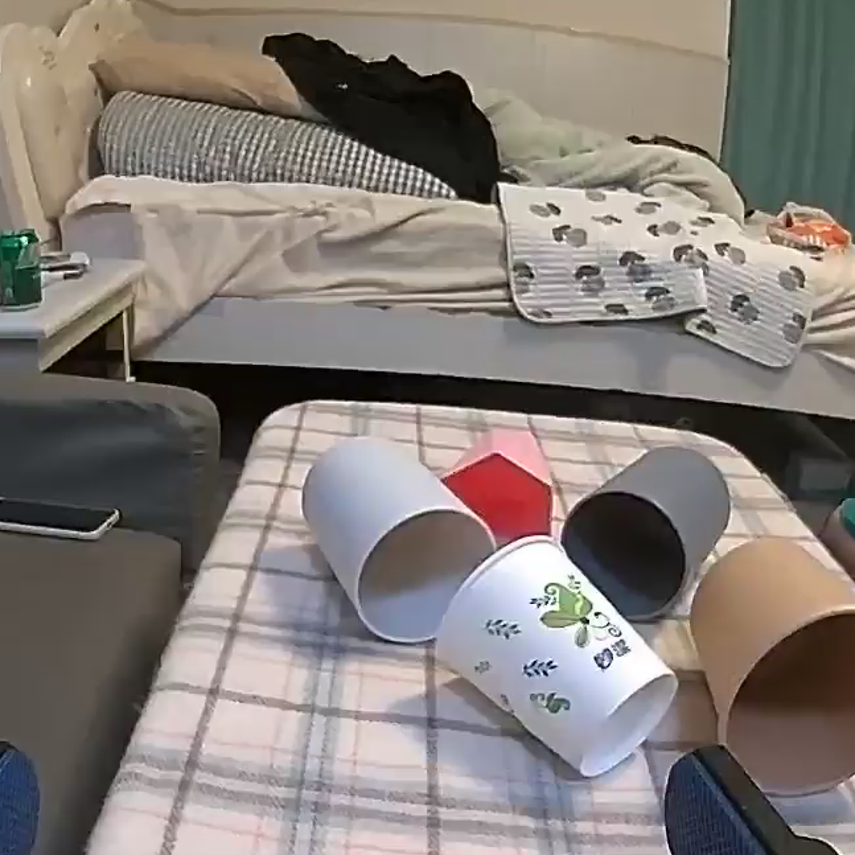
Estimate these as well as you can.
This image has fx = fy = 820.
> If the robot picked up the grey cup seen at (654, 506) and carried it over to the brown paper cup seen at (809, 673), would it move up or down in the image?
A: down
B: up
A
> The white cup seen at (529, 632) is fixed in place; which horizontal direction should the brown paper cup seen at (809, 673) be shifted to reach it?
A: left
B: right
A
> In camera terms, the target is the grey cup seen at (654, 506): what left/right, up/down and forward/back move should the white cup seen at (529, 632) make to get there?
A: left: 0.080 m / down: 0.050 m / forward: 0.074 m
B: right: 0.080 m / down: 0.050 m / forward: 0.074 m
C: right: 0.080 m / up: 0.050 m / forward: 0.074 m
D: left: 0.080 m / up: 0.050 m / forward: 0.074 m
C
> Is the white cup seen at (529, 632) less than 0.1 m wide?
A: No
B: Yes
B
